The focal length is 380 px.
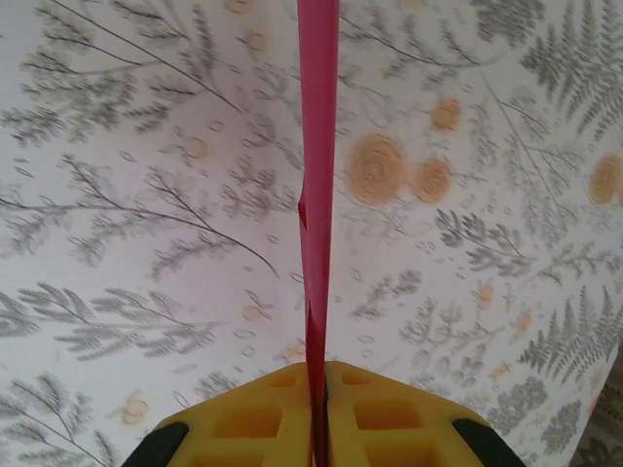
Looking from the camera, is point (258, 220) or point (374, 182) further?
point (374, 182)

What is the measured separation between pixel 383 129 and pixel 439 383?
0.192 metres

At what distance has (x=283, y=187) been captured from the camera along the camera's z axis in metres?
0.192

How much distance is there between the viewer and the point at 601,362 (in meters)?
0.373

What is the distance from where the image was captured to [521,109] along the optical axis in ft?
0.802

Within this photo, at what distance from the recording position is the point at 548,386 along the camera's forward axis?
13.56 inches

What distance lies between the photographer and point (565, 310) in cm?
32.4

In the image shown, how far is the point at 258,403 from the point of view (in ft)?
0.227

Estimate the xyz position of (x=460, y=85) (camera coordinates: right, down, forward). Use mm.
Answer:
(86, -86, 220)

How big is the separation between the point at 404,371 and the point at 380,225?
0.361ft

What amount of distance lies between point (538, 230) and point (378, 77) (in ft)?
0.583

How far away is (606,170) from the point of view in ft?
0.979

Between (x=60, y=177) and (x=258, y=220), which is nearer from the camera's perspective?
(x=60, y=177)

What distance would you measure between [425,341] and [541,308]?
120 millimetres

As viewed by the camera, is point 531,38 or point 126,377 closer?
point 126,377

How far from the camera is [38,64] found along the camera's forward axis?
0.141 metres

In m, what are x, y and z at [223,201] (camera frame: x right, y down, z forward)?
(-0.043, -0.015, 0.182)

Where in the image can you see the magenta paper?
[318, 146]
